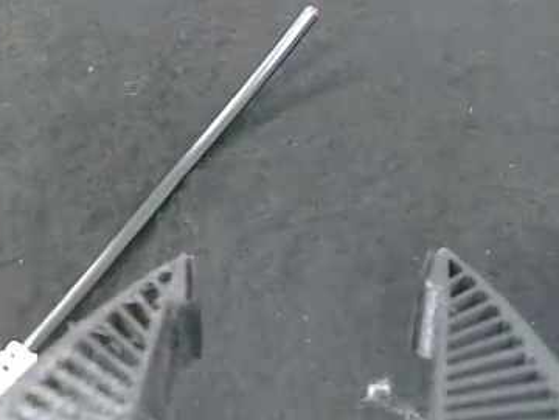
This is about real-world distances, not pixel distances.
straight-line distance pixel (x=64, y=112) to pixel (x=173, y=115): 0.037 metres
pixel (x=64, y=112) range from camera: 0.227 metres
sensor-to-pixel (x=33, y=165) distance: 0.220 metres
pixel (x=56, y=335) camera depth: 0.193 metres
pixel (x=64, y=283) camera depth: 0.200 metres
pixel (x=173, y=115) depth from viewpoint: 0.221 metres
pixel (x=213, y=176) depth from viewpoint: 0.209 metres
